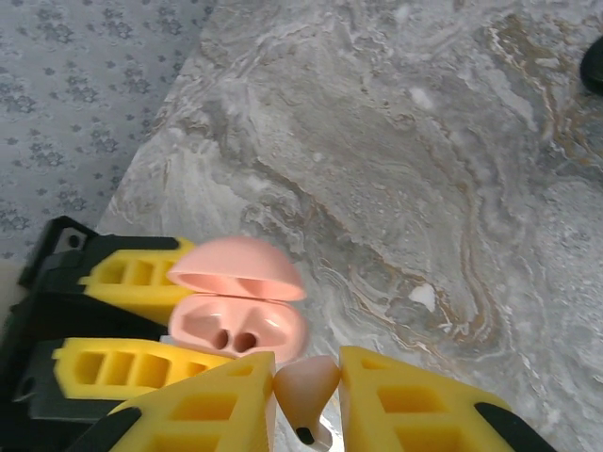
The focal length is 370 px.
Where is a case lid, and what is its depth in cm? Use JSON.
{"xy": [237, 266], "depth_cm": 11.7}
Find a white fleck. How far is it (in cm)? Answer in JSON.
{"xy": [424, 294], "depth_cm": 28.3}
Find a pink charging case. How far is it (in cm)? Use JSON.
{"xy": [239, 314], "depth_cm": 12.2}
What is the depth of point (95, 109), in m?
0.599
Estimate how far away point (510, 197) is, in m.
0.269
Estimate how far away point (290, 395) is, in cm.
8.6
